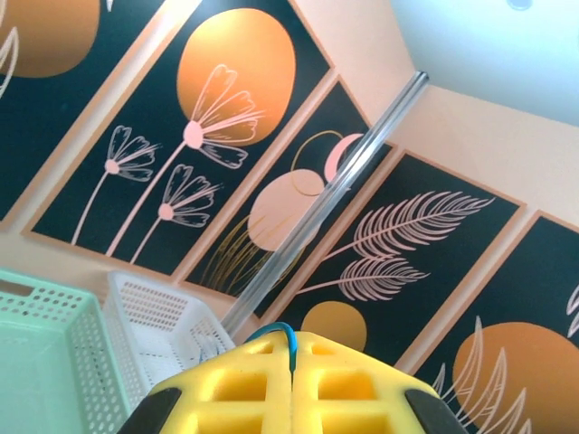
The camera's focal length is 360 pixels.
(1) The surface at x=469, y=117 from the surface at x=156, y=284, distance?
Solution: 84.7 cm
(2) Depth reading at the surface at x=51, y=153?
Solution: 56.2 cm
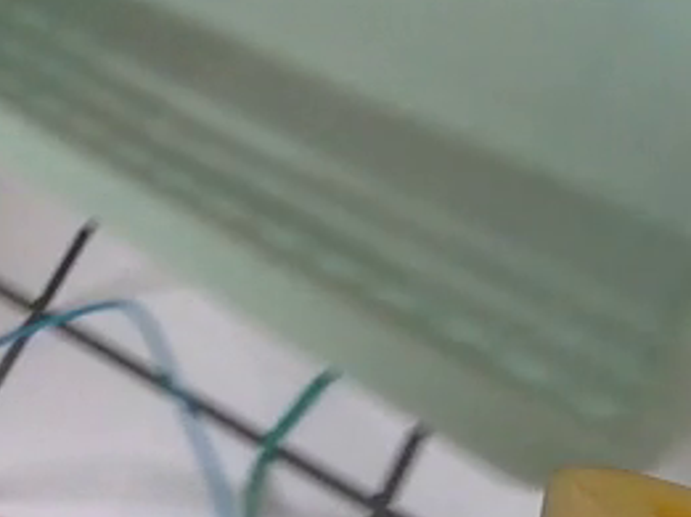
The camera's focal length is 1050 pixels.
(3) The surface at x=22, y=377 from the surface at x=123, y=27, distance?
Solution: 10.1 cm
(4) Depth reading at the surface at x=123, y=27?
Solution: 28.7 cm
